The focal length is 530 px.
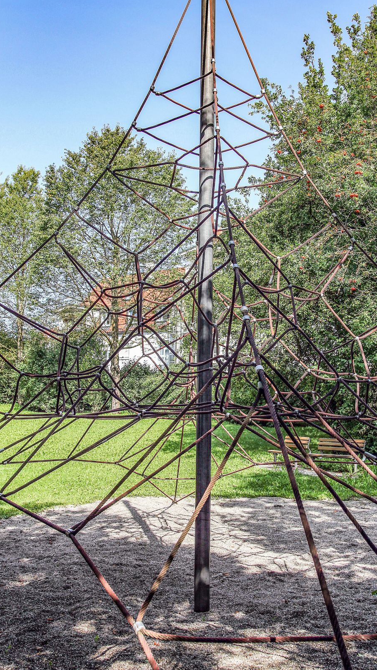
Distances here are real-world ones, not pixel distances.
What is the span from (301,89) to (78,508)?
9.97 meters

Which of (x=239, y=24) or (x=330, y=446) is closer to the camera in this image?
(x=239, y=24)

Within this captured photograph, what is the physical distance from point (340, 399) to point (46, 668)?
28.2 ft

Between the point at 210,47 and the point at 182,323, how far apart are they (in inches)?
572

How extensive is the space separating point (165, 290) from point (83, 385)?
13.2 ft

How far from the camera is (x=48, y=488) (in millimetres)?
7079

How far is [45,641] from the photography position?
261cm

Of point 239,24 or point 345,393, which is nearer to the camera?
point 239,24

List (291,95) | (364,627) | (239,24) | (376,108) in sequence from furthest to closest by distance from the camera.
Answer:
(291,95) > (376,108) > (239,24) > (364,627)

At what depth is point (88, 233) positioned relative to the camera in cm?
1793

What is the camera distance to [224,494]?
6390mm

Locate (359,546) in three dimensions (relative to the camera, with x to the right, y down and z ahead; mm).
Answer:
(1380, 1700, 4293)

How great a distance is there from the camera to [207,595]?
2978mm

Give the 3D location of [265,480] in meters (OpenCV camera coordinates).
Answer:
(1.06, 2.01, 7.33)

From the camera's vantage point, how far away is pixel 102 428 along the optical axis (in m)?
13.8

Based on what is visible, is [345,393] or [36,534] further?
[345,393]

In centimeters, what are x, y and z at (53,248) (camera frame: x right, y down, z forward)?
(-458, -295, 1821)

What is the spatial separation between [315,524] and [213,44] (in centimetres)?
408

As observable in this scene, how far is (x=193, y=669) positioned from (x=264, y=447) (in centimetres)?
870

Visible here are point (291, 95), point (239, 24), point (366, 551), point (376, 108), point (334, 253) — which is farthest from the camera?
point (291, 95)

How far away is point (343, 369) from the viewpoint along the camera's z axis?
29.2 feet

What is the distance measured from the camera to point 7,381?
20.1 m

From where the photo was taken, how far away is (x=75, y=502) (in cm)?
606
